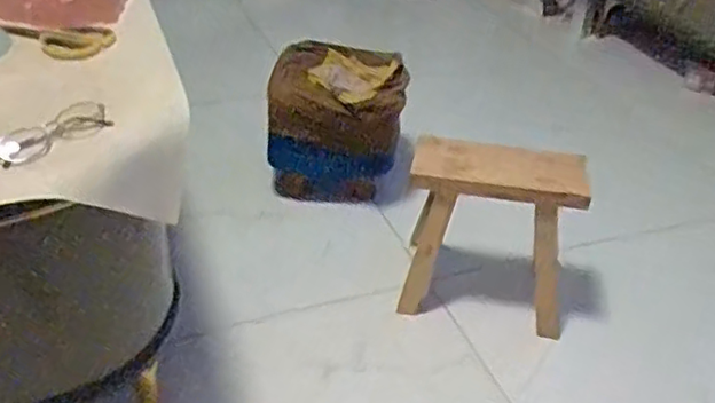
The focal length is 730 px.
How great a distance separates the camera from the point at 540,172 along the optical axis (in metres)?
1.11

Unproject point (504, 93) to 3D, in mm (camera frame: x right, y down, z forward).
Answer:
(447, -328, 2211)

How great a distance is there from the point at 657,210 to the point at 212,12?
144.7cm

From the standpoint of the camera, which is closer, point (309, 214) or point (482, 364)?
point (482, 364)

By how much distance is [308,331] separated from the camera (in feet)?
3.89

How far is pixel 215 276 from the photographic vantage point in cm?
121.5

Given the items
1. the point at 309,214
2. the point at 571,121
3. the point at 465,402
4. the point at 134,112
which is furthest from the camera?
the point at 571,121

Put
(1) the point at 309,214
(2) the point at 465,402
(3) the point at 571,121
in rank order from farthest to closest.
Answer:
1. (3) the point at 571,121
2. (1) the point at 309,214
3. (2) the point at 465,402

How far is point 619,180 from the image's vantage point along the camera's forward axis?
1.96 m

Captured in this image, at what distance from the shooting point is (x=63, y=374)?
91.9cm

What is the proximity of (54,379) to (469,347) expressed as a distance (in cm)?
61.6

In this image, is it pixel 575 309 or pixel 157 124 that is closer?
pixel 157 124

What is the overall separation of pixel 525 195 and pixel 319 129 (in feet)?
1.34

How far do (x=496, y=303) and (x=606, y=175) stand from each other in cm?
93.2

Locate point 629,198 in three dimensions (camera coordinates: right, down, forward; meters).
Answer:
(0.717, -0.008, 1.920)

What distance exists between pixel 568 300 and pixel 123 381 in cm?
70.5

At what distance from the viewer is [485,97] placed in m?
2.25

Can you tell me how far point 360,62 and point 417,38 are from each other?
38.17 inches

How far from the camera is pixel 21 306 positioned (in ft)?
2.85

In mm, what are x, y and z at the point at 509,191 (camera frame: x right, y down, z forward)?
(234, -15, 1126)

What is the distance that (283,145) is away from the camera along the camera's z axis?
1.36m

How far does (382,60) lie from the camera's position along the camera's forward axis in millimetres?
1375

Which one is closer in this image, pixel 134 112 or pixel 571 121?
pixel 134 112
